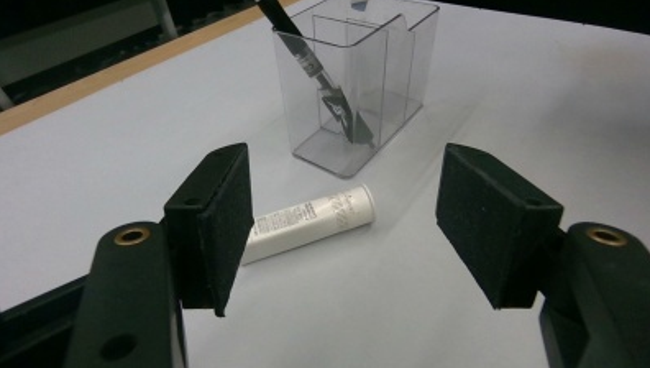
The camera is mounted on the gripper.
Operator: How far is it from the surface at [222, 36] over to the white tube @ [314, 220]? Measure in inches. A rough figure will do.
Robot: 15 in
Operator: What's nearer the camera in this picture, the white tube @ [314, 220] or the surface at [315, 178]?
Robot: the white tube @ [314, 220]
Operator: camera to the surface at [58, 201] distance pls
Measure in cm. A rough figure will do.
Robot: 27 cm
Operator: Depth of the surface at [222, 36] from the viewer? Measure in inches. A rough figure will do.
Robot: 19 in
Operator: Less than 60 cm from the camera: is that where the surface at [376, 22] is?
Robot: yes
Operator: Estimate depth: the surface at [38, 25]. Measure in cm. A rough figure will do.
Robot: 149 cm
